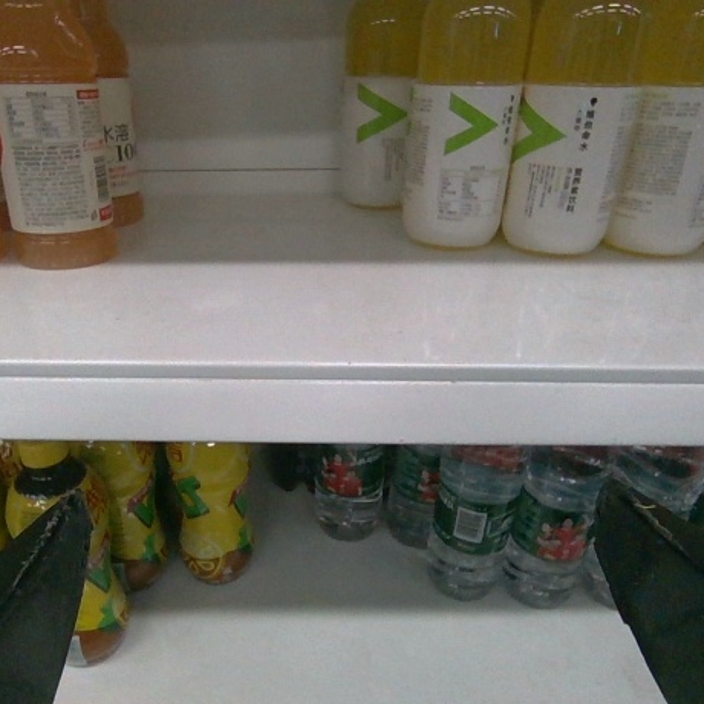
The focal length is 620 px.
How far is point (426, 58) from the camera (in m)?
0.369
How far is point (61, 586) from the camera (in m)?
0.087
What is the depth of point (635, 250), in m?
0.399
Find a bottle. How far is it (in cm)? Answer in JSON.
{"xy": [475, 42], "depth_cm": 35.1}
